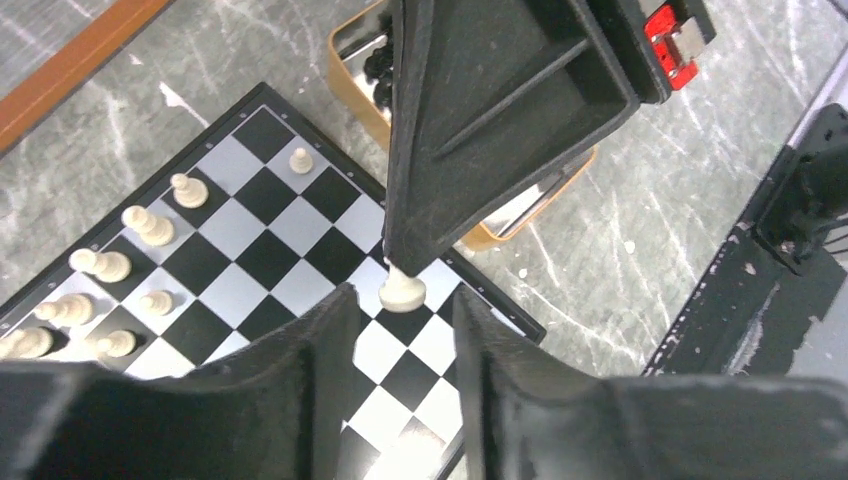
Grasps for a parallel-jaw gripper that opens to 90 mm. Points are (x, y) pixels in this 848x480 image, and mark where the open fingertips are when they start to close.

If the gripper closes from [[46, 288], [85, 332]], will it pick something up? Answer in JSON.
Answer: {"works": true}

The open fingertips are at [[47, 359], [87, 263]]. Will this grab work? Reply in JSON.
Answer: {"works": false, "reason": "blocked"}

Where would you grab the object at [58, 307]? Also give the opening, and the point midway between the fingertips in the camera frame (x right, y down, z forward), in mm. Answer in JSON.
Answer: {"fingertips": [[23, 282], [110, 337]], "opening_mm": 58, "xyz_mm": [-210, 40, 252]}

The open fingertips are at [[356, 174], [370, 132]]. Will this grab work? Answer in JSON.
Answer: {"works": false, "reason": "misses"}

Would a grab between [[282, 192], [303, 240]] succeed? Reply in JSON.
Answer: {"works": false, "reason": "misses"}

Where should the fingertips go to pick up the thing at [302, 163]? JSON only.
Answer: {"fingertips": [[295, 142], [307, 180]]}

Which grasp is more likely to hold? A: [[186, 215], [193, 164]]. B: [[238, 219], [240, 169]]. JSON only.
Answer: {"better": "A", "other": "misses"}

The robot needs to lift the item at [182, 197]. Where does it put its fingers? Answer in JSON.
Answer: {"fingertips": [[170, 174], [211, 210]]}

